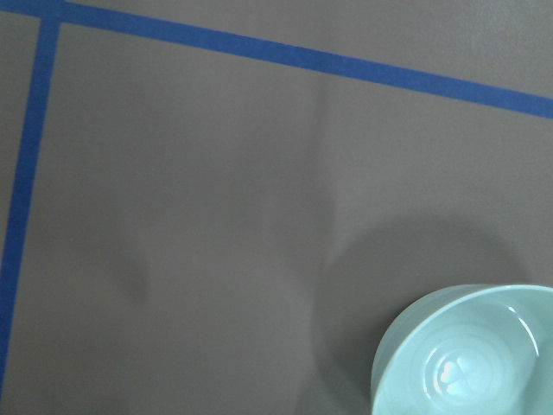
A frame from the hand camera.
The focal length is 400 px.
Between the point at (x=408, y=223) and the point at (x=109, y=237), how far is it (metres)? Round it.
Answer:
0.15 metres
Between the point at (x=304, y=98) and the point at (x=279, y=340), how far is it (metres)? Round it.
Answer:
0.12 metres
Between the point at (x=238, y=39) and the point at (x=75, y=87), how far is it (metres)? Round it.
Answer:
0.08 metres
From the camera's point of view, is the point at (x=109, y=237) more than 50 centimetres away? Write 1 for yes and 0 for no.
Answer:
0
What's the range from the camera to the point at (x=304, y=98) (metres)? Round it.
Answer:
0.20 metres
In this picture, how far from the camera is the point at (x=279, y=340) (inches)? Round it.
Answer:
8 inches
